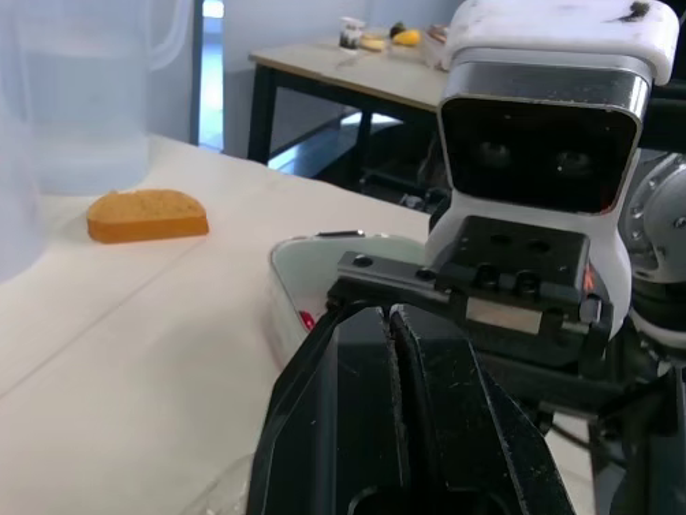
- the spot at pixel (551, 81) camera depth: 11 cm
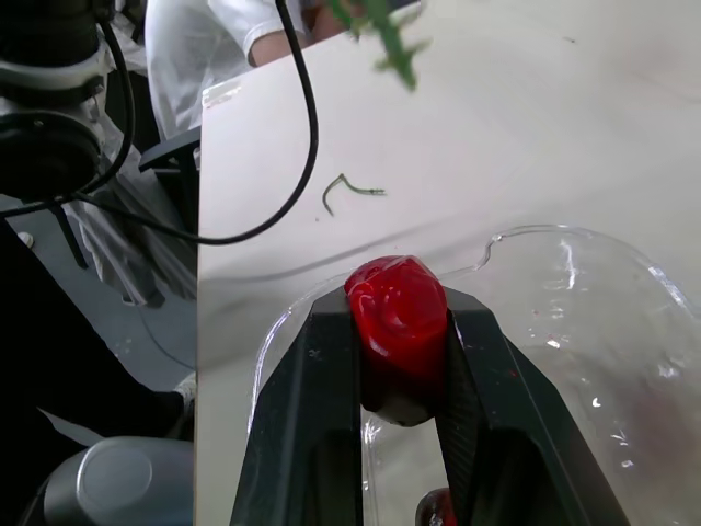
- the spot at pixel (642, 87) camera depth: 33 cm
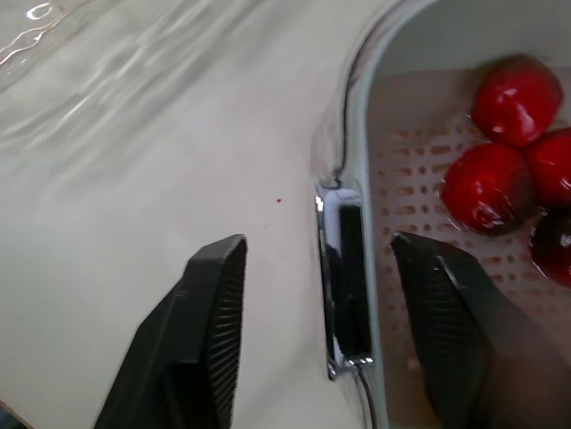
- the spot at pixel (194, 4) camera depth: 16 cm
